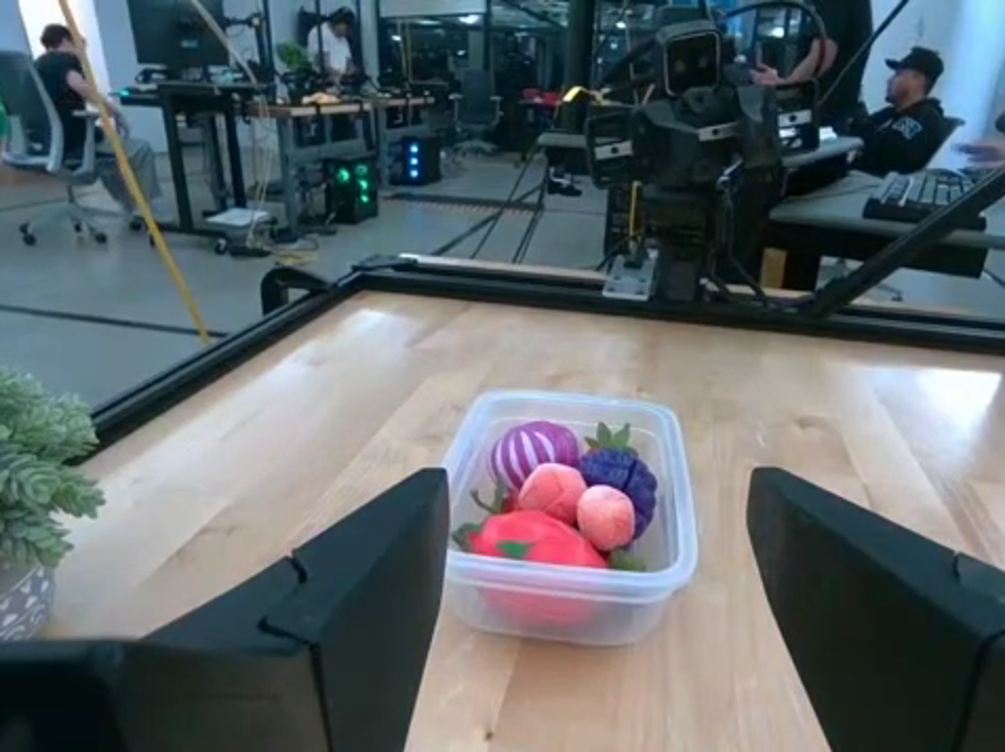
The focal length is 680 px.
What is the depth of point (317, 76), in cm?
401.1
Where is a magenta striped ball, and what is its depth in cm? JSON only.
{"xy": [540, 443], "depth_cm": 37.9}
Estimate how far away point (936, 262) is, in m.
0.929
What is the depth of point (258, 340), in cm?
60.6
